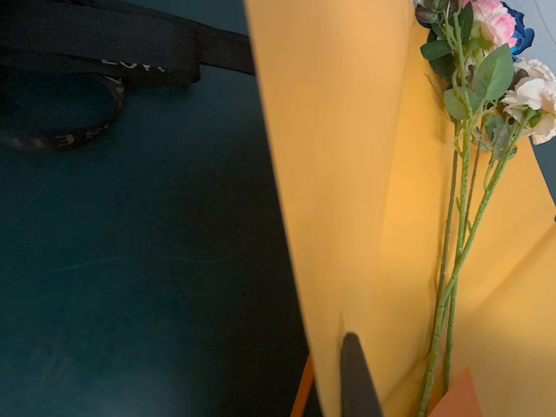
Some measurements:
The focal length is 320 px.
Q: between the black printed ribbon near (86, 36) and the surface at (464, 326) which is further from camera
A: the surface at (464, 326)
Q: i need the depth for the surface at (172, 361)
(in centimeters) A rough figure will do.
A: about 19 centimeters
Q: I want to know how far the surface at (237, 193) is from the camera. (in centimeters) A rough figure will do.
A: about 21 centimeters
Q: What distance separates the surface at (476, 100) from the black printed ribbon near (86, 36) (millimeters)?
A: about 307 millimeters
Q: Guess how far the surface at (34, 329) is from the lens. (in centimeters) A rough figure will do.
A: about 17 centimeters
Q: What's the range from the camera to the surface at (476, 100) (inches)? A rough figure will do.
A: about 11 inches
